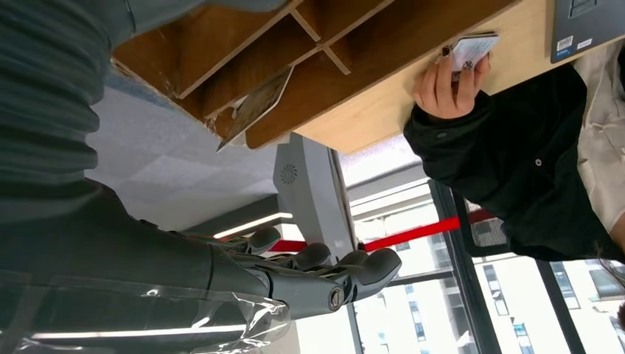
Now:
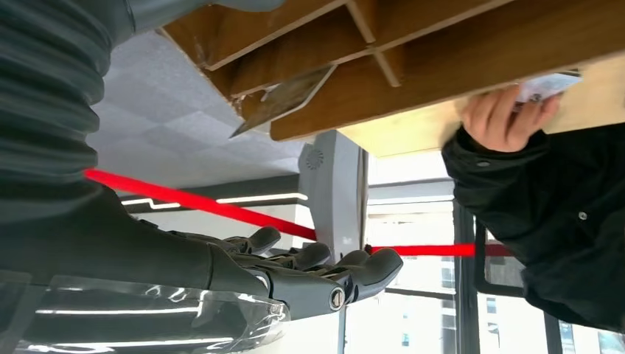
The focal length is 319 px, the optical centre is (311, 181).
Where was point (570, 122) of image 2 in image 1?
[505, 80]
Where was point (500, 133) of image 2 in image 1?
[449, 102]
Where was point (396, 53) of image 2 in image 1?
[342, 47]
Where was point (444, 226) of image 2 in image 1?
[427, 210]
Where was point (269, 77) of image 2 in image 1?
[235, 92]
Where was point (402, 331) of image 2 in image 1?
[414, 322]
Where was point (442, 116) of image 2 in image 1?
[396, 99]
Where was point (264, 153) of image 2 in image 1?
[236, 183]
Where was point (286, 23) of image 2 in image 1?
[242, 41]
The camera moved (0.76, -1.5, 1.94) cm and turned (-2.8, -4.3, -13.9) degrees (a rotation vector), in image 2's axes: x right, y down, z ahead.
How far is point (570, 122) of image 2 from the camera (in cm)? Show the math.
Same point in image 1: (505, 80)
Lens distortion: small
With the camera's turn undone = (505, 80) rotated by (2.8, 4.3, 13.9) degrees = (565, 113)
Disparity in y = 113 - 122 = -9 px, too small to triangulate
Depth: about 44.0 cm
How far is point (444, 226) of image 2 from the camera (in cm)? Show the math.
Same point in image 1: (427, 210)
Lens distortion: small
With the camera's turn undone = (427, 210) rotated by (2.8, 4.3, 13.9) degrees = (445, 226)
Disparity in x = 445 - 444 = 1 px, too small to triangulate
Depth: about 366.7 cm
